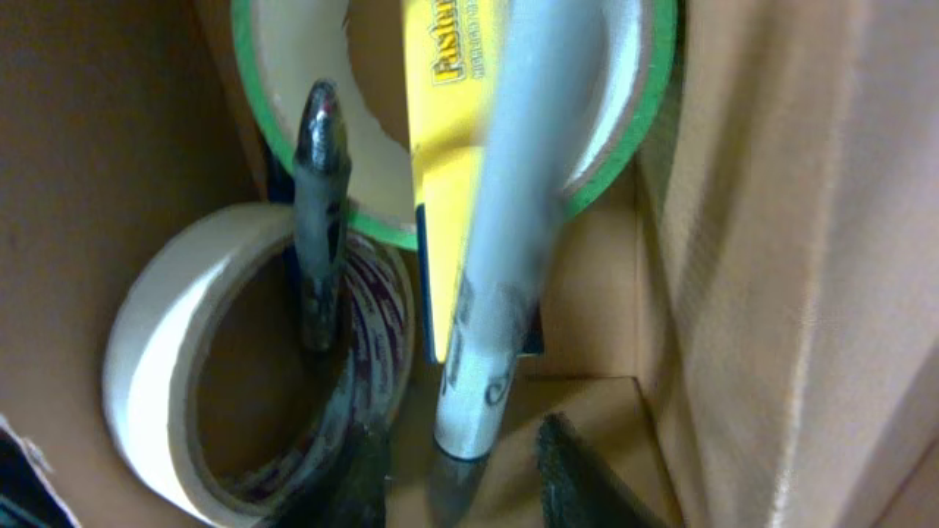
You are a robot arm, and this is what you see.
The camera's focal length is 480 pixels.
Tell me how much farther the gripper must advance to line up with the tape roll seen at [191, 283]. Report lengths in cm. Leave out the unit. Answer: 2.2
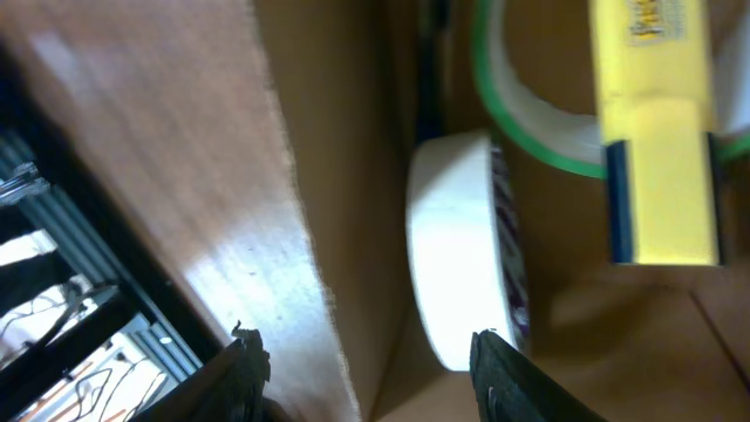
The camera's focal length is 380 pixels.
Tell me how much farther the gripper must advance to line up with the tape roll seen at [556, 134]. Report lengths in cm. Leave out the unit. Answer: 5.4
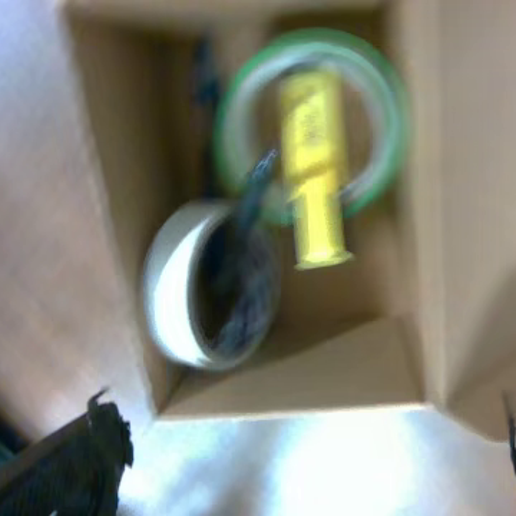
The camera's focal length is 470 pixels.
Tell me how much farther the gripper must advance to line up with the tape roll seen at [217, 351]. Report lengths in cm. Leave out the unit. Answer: 13.2
